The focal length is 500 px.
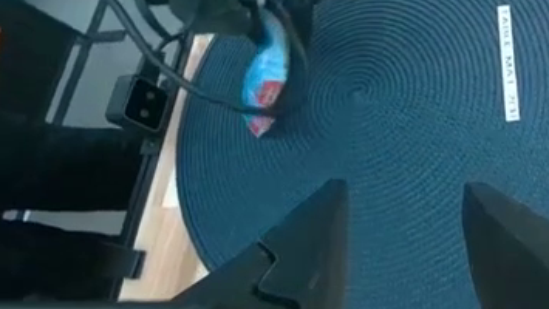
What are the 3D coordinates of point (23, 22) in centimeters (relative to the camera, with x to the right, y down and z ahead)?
(-95.1, -51.5, 207.2)

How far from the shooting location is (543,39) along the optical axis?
0.335 metres

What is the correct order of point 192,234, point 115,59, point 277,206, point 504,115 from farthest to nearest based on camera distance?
point 115,59 → point 192,234 → point 277,206 → point 504,115

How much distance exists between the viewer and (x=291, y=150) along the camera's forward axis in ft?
1.403

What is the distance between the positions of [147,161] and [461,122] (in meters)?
0.308

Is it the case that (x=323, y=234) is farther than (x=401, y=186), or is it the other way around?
(x=401, y=186)

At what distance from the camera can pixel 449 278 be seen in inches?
12.86

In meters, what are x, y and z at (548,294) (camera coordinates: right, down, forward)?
(0.037, 0.019, 0.064)

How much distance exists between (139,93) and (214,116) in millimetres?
72

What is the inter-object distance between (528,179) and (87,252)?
1.346 ft

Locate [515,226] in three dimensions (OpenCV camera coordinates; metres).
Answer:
(0.039, 0.012, 0.077)

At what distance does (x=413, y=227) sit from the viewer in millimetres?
350

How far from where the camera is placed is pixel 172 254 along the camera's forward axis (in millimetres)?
467

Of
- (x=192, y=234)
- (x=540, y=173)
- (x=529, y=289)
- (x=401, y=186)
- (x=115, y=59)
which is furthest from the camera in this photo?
(x=115, y=59)

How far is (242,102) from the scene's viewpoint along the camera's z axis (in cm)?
47.1

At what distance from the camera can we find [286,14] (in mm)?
421

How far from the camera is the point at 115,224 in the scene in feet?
1.705

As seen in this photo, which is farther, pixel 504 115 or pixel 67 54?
pixel 67 54

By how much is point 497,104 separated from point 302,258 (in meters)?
0.317

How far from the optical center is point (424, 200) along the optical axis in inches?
13.83

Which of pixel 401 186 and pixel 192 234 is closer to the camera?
pixel 401 186

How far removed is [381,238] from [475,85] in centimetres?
13.3
